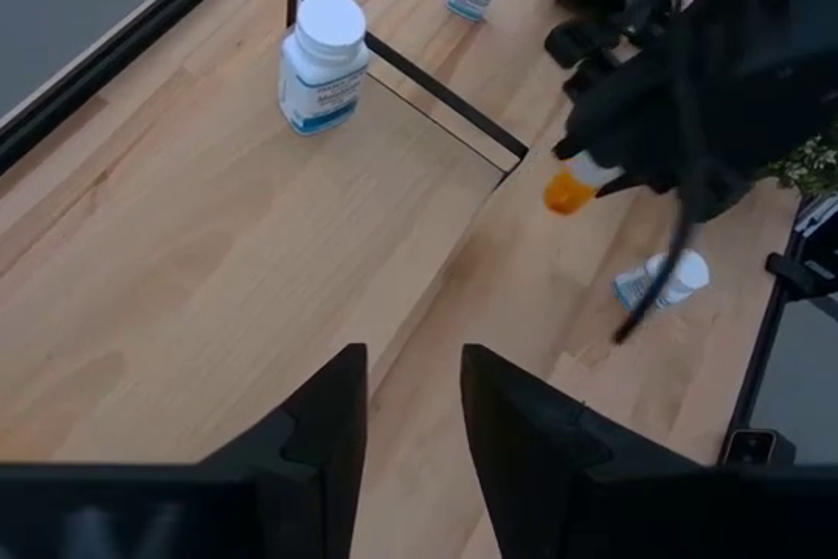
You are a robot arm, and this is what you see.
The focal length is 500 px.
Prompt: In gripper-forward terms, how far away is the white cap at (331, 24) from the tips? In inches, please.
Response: 8.6 in

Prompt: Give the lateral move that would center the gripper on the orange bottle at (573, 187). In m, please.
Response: right 0.165 m

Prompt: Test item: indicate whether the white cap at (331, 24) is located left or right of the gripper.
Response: left

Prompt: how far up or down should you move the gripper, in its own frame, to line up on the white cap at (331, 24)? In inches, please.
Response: up 3.8 in

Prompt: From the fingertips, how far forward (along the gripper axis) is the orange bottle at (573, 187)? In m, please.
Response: 0.351 m

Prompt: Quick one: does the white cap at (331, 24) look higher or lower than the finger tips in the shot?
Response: higher

